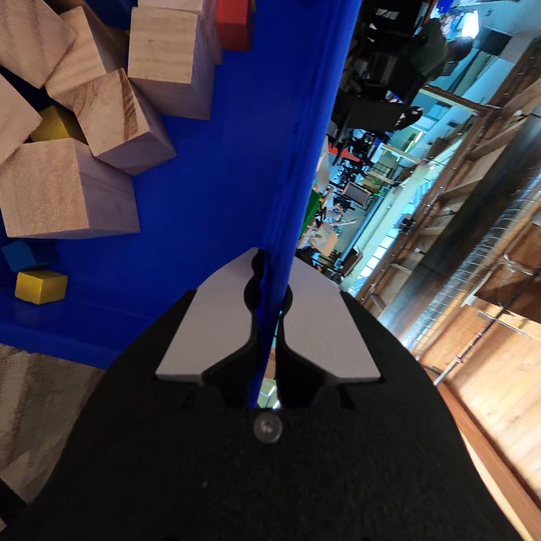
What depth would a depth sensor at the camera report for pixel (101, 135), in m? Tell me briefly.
0.13 meters or so.
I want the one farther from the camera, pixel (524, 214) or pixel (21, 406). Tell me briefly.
I think pixel (524, 214).
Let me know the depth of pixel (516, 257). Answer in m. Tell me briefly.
About 2.96 meters.
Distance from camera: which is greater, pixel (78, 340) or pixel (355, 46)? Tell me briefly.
Pixel (355, 46) is more distant.
